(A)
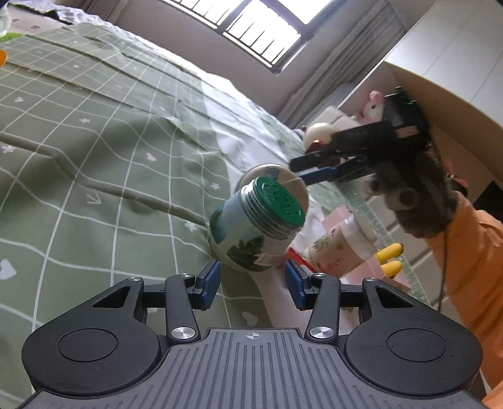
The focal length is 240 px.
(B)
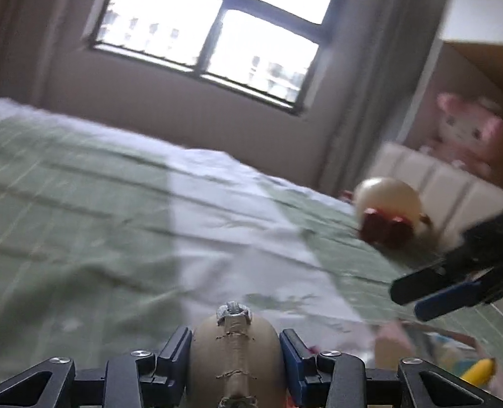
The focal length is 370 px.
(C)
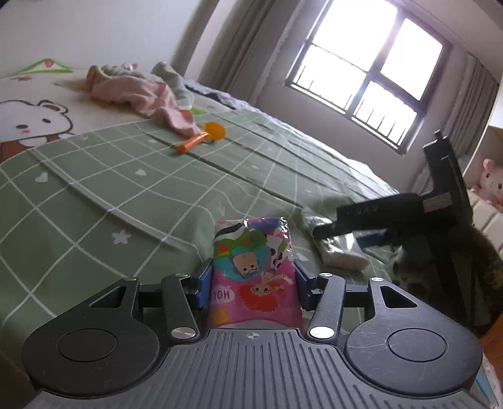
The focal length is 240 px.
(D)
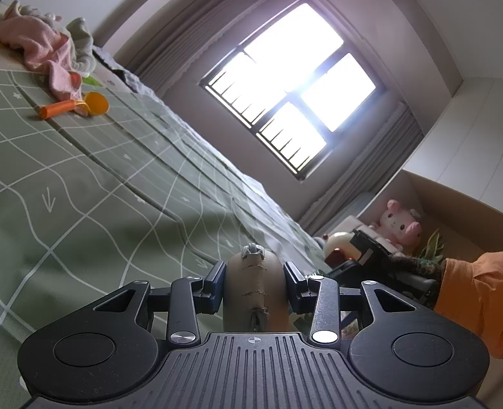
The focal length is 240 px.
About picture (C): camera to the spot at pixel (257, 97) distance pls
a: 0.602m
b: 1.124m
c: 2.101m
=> c
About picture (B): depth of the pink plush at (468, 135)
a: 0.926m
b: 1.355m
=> b
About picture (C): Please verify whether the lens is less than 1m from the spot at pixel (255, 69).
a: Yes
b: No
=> b
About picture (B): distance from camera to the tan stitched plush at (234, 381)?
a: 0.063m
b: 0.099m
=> b
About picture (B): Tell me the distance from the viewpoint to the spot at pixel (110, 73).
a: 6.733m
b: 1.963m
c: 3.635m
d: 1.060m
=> b
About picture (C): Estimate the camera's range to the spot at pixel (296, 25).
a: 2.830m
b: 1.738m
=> b
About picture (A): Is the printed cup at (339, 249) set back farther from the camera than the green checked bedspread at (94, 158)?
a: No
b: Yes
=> b
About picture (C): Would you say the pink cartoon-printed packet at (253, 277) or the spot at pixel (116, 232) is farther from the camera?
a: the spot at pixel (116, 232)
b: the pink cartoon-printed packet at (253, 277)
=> a
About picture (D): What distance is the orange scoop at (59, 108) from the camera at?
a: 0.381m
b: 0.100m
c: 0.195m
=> c
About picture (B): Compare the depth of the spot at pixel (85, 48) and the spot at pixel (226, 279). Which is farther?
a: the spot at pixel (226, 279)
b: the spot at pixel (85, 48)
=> b
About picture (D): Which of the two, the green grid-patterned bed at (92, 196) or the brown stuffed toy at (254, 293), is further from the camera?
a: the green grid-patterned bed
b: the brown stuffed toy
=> a
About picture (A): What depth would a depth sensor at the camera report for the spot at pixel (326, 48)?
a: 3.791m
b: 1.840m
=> b
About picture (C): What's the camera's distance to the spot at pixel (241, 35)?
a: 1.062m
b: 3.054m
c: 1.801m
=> c
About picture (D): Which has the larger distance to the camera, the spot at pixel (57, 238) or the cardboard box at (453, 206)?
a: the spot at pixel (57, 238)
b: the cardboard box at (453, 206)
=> b
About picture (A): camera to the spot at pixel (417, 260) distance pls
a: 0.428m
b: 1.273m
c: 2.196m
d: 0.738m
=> d
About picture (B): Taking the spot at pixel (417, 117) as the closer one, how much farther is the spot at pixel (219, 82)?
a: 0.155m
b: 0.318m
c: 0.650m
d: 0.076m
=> c
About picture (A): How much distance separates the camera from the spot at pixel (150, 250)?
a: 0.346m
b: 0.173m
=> b
